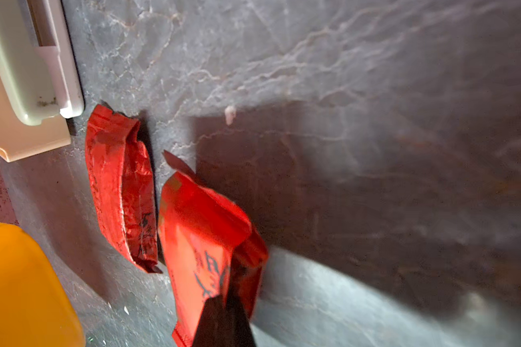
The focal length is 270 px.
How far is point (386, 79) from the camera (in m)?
0.068
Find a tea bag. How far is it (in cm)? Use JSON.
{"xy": [125, 191], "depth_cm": 14.5}
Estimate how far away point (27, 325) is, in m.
0.212
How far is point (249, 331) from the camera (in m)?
0.076
